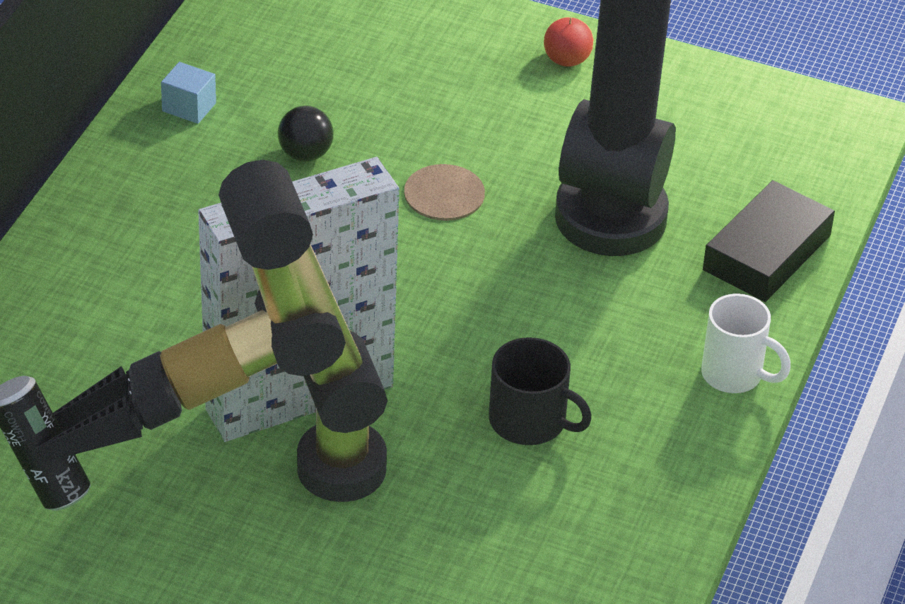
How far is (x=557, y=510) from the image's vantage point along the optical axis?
9.801 feet

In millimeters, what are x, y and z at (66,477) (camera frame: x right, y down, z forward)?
(-388, 176, 2833)

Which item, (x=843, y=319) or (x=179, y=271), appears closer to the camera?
(x=179, y=271)

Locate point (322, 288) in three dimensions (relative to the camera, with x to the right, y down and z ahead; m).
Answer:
(-0.129, -0.014, 2.791)

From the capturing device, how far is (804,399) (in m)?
3.999

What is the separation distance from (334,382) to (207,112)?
0.659 meters

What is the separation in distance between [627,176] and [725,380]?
10.47 inches

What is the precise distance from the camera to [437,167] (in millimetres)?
3368

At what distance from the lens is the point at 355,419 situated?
2.908 m

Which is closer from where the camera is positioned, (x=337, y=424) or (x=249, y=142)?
(x=337, y=424)

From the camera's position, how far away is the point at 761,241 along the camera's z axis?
3240 mm

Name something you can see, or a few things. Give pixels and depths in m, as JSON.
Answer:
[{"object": "ball", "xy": [305, 133], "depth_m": 3.325}, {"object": "box", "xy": [768, 240], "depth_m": 3.241}]

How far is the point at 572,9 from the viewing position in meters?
4.618

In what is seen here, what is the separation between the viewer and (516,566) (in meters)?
2.930

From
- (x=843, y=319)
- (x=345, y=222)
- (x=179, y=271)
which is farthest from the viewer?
(x=843, y=319)

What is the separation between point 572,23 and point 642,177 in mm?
366

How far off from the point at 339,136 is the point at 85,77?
0.313 meters

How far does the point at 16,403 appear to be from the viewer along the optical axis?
2795 mm
